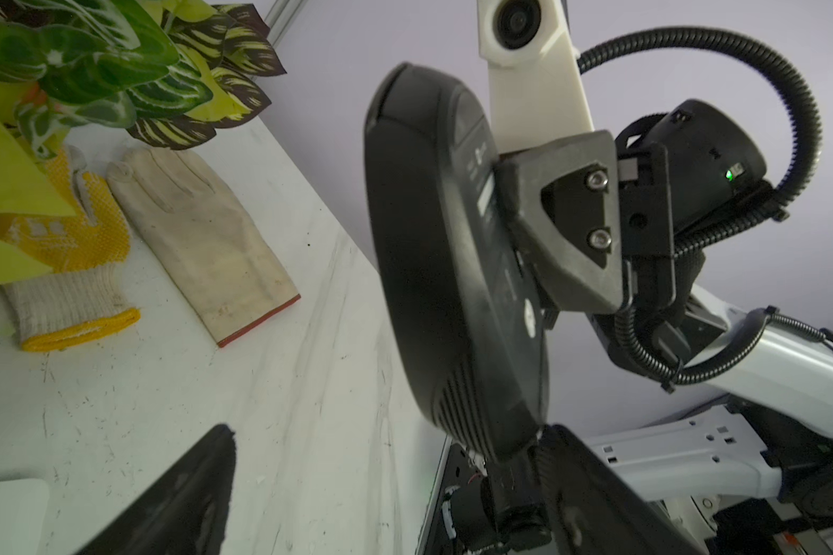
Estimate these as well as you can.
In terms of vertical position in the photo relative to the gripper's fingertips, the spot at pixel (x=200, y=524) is further down.
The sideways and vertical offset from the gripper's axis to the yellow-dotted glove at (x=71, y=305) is 25.7 cm to the left and 8.3 cm down.
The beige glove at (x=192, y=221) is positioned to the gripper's left.
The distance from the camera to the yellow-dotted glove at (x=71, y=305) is 28.5 cm.
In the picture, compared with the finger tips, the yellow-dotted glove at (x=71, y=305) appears higher.
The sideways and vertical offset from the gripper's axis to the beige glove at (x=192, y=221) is 23.2 cm to the left and 7.8 cm down.
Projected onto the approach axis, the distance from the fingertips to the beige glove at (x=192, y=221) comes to 31.6 cm.
